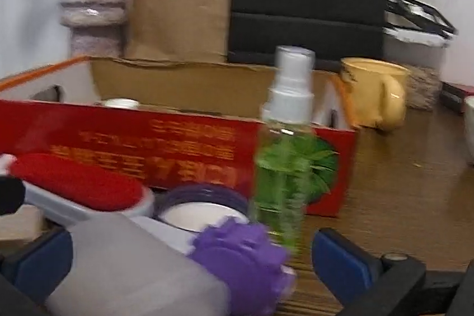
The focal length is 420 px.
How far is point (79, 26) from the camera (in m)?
0.74
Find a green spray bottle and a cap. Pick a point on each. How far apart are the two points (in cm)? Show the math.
Green spray bottle: pixel (282, 166), depth ≈ 23.5 cm
Cap: pixel (291, 88), depth ≈ 22.6 cm
Difference in the image plane ≈ 4.4 cm
Depth difference = 23.5 - 22.6 = 0.9 cm
Distance = sqrt(difference in the image plane^2 + depth difference^2) = sqrt(4.4^2 + 0.9^2) = 4.5 cm
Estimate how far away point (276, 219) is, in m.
0.25
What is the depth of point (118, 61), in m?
0.55
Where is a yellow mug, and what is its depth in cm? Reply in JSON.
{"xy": [378, 83], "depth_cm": 49.0}
